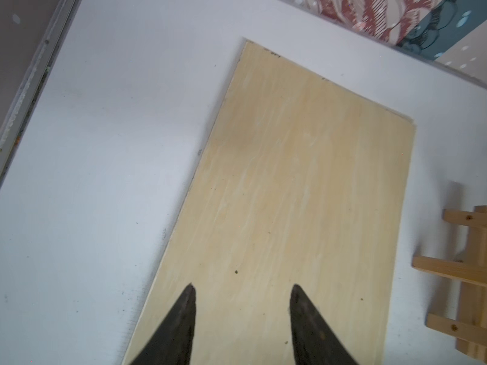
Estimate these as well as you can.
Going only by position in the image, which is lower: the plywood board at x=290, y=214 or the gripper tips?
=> the gripper tips
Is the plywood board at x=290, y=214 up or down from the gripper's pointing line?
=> down
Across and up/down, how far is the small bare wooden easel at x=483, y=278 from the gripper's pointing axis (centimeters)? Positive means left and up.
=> -27.9, -11.5
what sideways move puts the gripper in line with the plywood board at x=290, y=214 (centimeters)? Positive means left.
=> -6.5
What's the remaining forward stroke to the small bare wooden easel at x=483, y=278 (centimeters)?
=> 9.9
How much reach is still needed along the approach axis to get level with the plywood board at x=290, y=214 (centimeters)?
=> 16.2
